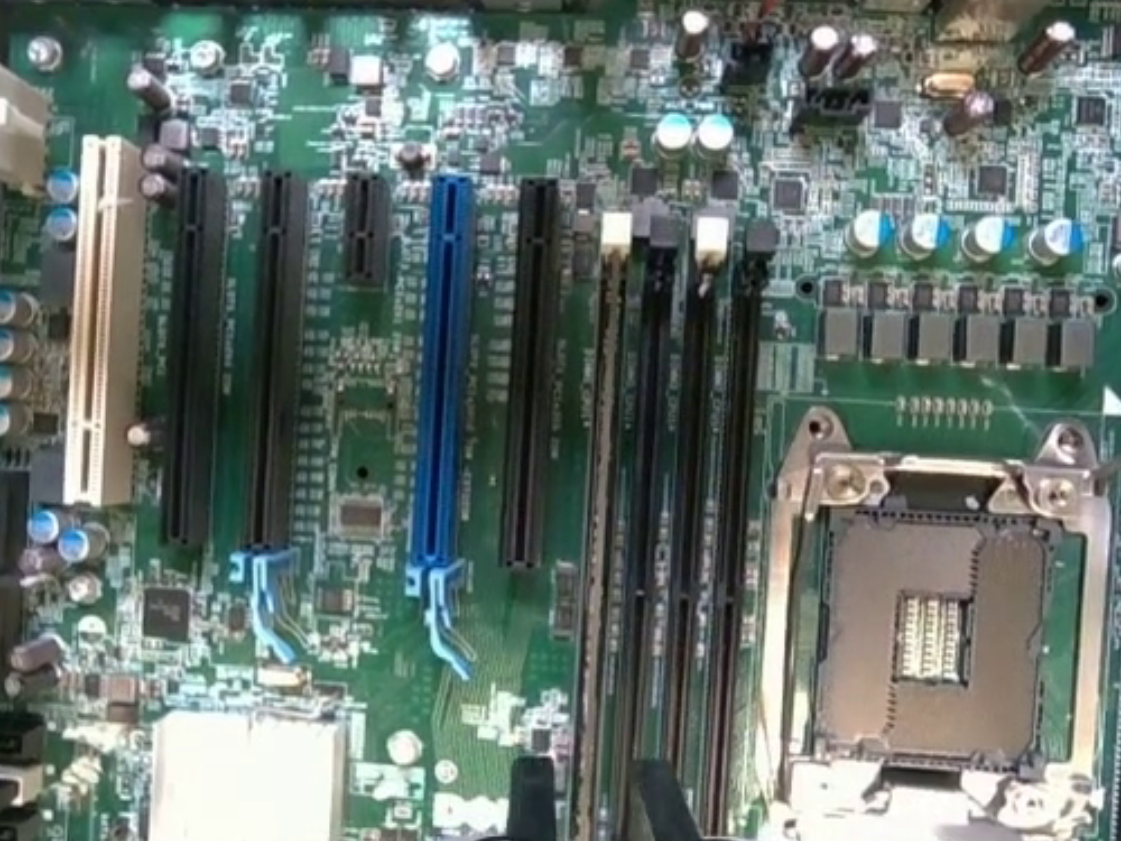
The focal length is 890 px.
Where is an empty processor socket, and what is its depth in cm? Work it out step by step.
Pixel: (929, 633)
Opposite edges: (921, 766), (941, 518)
Size in the image = sqrt((941 - 921)^2 + (766 - 518)^2) = 249 px
Physical size: about 5.8 cm
Distance from the camera = focal length * physical size / size in the image = 890 * 5.8 / 249 = 20.7 cm
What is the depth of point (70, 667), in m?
0.220
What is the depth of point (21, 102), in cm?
20.7
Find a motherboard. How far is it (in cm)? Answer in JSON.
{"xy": [346, 487], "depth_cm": 21.5}
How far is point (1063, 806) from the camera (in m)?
0.200
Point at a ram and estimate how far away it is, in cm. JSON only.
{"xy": [597, 532], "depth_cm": 20.8}
